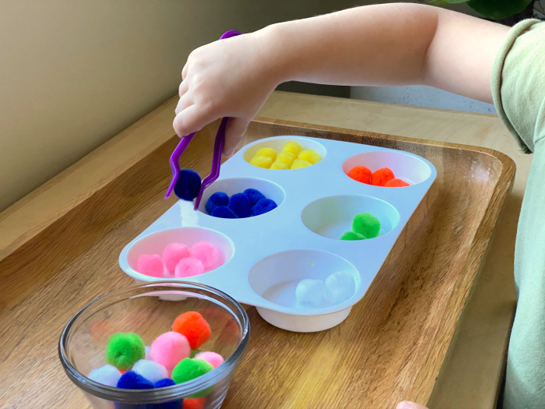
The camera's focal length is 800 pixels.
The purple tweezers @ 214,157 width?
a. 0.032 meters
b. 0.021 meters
a. 0.032 meters
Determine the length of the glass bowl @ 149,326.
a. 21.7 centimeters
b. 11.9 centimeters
b. 11.9 centimeters
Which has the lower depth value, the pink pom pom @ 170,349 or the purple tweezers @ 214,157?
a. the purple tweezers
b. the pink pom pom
b. the pink pom pom
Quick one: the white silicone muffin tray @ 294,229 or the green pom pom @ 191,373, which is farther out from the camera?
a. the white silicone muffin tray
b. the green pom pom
a. the white silicone muffin tray
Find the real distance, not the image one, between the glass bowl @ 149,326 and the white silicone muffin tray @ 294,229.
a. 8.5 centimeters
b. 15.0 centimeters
b. 15.0 centimeters
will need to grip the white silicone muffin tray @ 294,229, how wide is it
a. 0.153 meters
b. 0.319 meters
a. 0.153 meters
